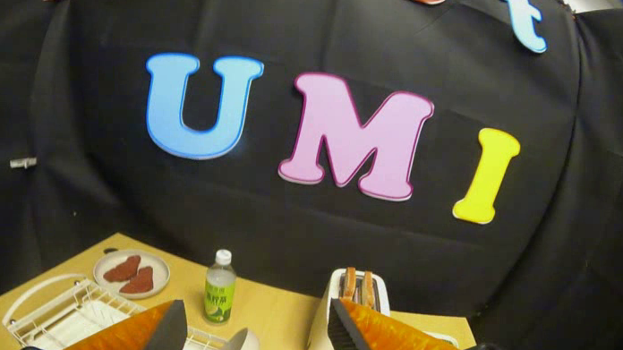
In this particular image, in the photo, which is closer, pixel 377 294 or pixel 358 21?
pixel 377 294

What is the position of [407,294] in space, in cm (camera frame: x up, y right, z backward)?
(-43.7, 32.9, -85.0)

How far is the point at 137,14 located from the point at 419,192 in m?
1.052

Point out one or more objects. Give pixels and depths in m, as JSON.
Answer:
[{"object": "white dish rack", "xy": [77, 312], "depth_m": 0.414}]

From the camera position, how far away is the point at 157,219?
806 mm

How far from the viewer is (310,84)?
72.3 centimetres

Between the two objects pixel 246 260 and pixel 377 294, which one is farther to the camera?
pixel 246 260

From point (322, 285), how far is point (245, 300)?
0.263 metres

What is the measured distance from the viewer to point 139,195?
0.790m

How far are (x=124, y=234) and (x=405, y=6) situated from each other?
1.218m

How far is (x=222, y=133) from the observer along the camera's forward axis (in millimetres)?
747

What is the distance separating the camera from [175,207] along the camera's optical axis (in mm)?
790

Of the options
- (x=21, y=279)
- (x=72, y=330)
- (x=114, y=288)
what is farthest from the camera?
(x=21, y=279)

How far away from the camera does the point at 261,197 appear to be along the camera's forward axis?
778 mm

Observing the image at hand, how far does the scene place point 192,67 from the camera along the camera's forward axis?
71.2 centimetres

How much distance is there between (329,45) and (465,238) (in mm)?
748

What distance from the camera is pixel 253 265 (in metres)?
0.821

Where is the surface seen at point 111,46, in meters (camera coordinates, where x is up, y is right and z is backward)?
(0.490, -0.617, -0.696)
